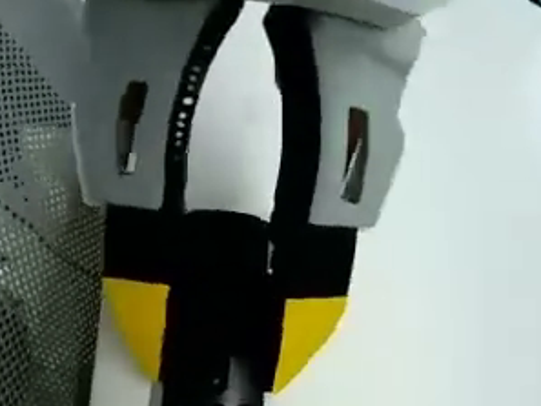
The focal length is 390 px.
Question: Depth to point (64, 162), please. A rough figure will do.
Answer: Depth: 7 inches.

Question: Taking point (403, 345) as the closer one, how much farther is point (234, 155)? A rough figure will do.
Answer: Looks like 2 inches.

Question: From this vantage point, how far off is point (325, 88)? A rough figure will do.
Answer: 4 inches from the camera.

